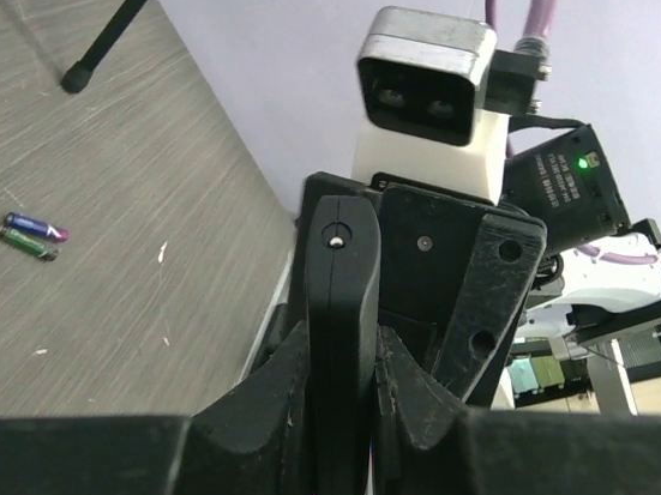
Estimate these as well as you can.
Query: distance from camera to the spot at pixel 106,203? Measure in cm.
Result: ~46.7 cm
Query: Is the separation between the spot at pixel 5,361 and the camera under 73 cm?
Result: yes
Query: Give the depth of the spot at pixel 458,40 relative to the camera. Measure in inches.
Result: ~6.6 in
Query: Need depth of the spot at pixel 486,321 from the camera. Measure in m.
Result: ~0.174 m
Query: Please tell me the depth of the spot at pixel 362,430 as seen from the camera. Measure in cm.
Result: ~10.4 cm
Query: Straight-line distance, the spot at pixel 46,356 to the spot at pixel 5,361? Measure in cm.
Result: ~2.9 cm
